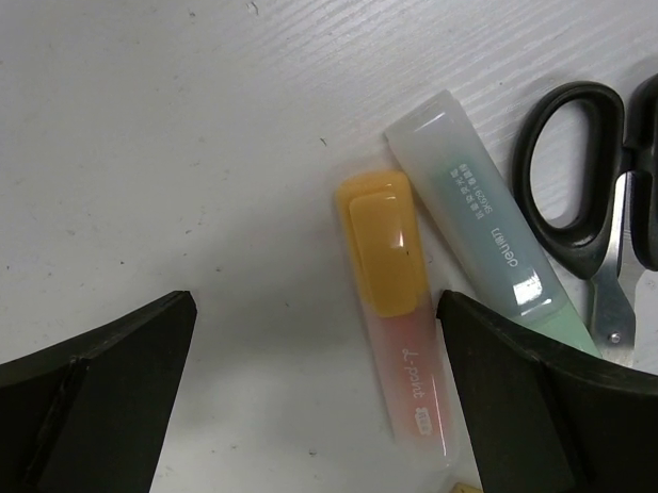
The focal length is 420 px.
Estimate how far from the lens the point at 235,355 is. Roughly is fine.
16 cm
Guess how far the point at 577,428 is from the lens. Roughly is fine.
7 cm
Identify the one closer to the camera: the point at 133,269 or the point at 452,140.
the point at 452,140
Determine whether the point at 503,191 is located at a distance greater than 21 cm from the camera. Write 1 for yes and 0 for no.
0
If I'm looking through this camera, how far away is the point at 263,430? Roughly is fine.
18 cm
Compute the depth of the point at 581,160 in camera coordinates. Roughly is fine.
13 cm
How far are the point at 503,191 and the point at 263,430 from each other? Roughly is fine.
13 cm
